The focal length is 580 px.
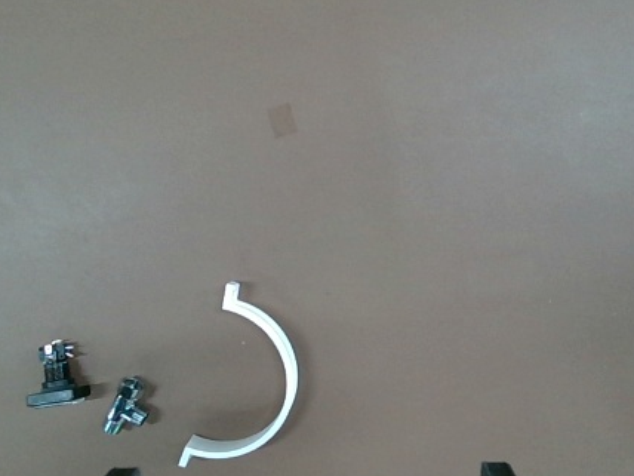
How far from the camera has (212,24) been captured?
0.57 metres

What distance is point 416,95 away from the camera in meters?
0.55

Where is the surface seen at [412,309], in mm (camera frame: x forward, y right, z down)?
(556, 94, 70)

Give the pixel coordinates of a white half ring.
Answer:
[291, 375]

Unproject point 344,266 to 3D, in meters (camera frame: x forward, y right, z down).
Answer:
(0.562, 0.027, 0.028)

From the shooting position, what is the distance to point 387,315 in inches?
22.01

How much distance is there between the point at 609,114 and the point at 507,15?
0.436 feet

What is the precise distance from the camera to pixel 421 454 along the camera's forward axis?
562mm

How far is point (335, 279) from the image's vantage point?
56.4 centimetres

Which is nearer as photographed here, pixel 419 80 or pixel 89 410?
pixel 419 80

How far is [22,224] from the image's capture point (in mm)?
600

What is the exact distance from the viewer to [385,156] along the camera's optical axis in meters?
0.55

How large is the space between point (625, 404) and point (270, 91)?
46.0 centimetres

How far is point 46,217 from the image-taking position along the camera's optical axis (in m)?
0.60

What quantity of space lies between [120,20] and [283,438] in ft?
1.46

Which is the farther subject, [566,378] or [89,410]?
[89,410]

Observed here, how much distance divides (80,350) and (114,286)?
77mm
